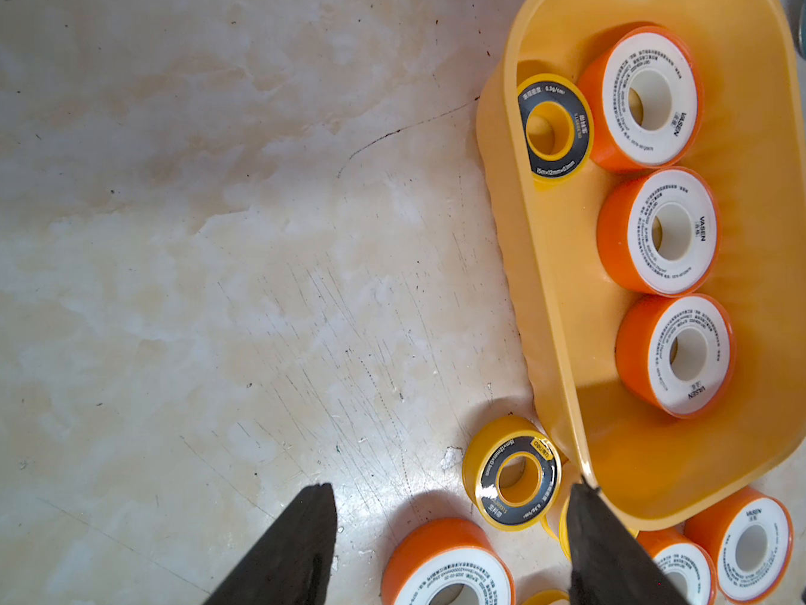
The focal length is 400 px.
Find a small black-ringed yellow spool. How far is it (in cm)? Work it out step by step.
Position in the image: (510, 445)
Opposite edges: (474, 437), (546, 509)
Apparent size = sqrt((546 - 474)^2 + (509 - 437)^2) = 102 px
Real size ≈ 5.6 cm
Depth = focal length * real size / apparent size = 400 * 5.6 / 102 = 22.0 cm
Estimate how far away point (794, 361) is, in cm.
23.0
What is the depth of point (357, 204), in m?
0.203
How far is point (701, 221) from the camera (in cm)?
24.0
